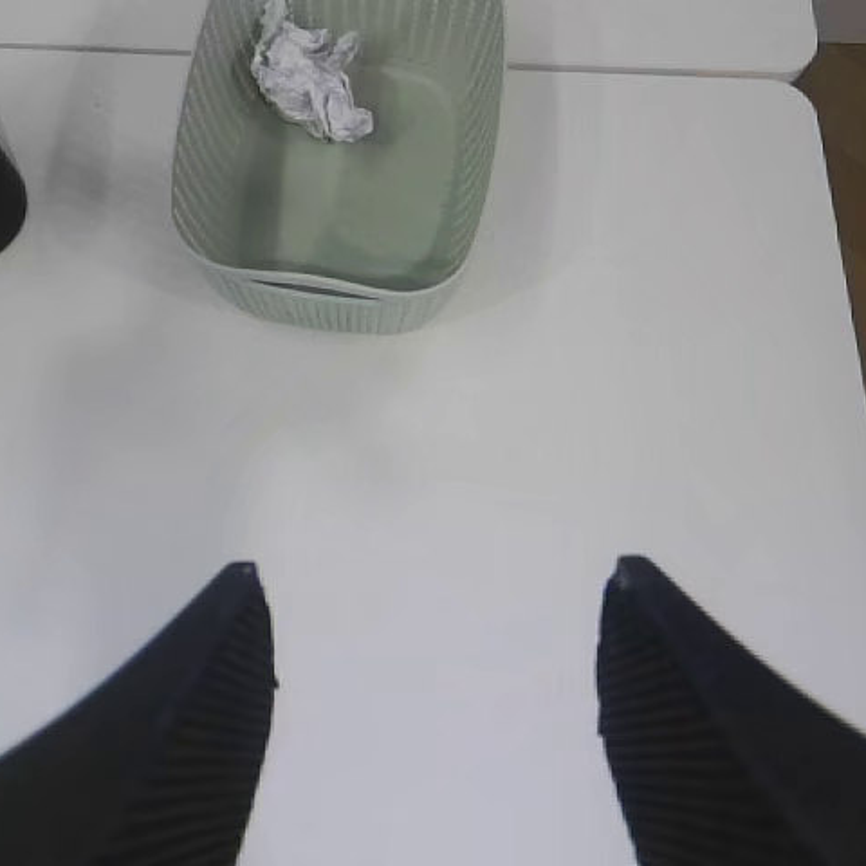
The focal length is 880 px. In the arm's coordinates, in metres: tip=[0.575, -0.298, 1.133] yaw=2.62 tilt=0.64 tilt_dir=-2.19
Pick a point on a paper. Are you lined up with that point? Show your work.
Paper: at (298, 64)
Where the gripper would land if lowered straight down: (373, 586)
Error right in the image ≈ -0.043 m
Error up in the image ≈ 0.281 m
Image right, in the arm's axes = (cos(yaw), sin(yaw)) = (cos(2.62), sin(2.62)) = (-0.867, 0.498)
Image up, in the arm's axes = (-sin(yaw), cos(yaw)) = (-0.498, -0.867)
Move = error right × image right + error up × image up = -0.043 × (-0.867, 0.498) + 0.281 × (-0.498, -0.867) = (-0.103, -0.265) m
New position = tip + move = (0.575, -0.298) + (-0.103, -0.265) = (0.472, -0.563) m
Distance to move = √((-0.103)² + (-0.265)²) = 0.284 m
Lined up (within 0.02 m)? 0.284 ≥ 0.02, so no
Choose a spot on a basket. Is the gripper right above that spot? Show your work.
Basket: at (314, 233)
Where the gripper would land if lowered straight down: (373, 586)
Error right in the image ≈ -0.035 m
Error up in the image ≈ 0.204 m
Image right, in the arm's axes = (cos(yaw), sin(yaw)) = (cos(2.62), sin(2.62)) = (-0.867, 0.498)
Image up, in the arm's axes = (-sin(yaw), cos(yaw)) = (-0.498, -0.867)
Move = error right × image right + error up × image up = -0.035 × (-0.867, 0.498) + 0.204 × (-0.498, -0.867) = (-0.071, -0.194) m
New position = tip + move = (0.575, -0.298) + (-0.071, -0.194) = (0.504, -0.492) m
Distance to move = √((-0.071)² + (-0.194)²) = 0.207 m
Lined up (within 0.02 m)? 0.207 ≥ 0.02, so no
